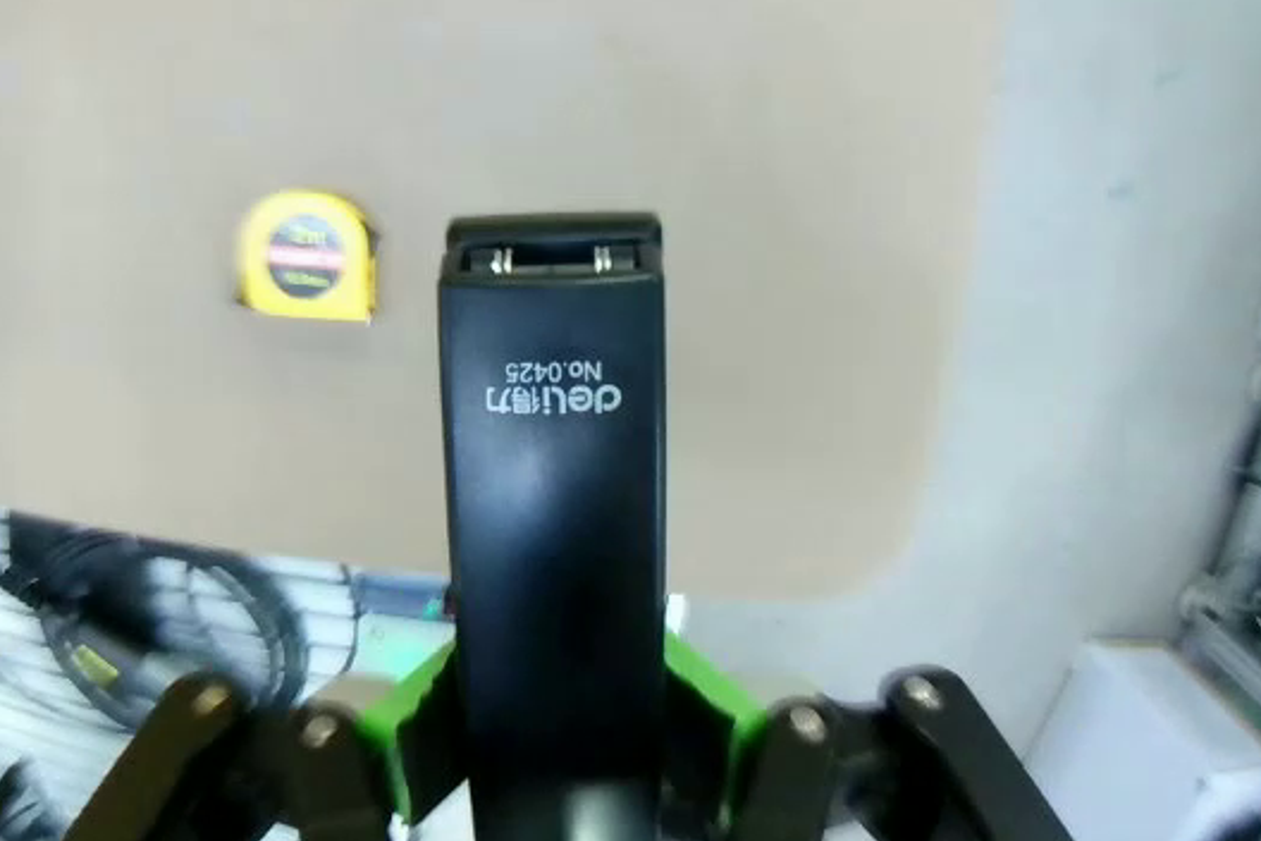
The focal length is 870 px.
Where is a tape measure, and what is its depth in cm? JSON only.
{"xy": [304, 242], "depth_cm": 38.1}
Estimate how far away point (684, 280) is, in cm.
40.9
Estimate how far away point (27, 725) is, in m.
0.663
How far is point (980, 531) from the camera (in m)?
1.439
